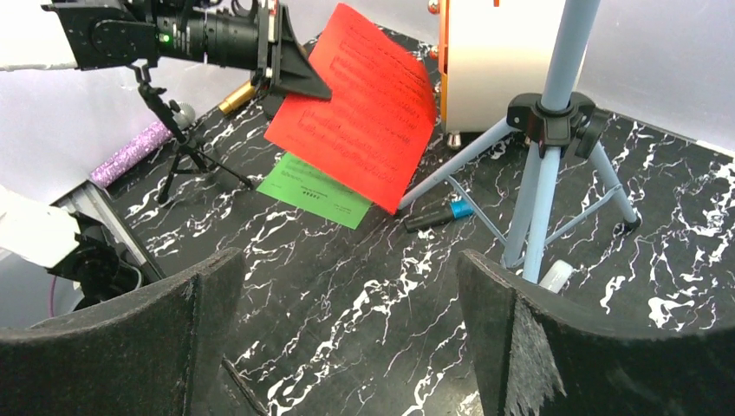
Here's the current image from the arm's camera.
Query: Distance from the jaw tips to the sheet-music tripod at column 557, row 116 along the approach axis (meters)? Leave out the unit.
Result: 0.144
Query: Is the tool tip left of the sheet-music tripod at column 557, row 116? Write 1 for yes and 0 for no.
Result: 1
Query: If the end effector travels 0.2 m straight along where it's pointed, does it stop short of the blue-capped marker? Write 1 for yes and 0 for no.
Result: 1
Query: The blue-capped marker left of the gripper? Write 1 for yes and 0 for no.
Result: 0
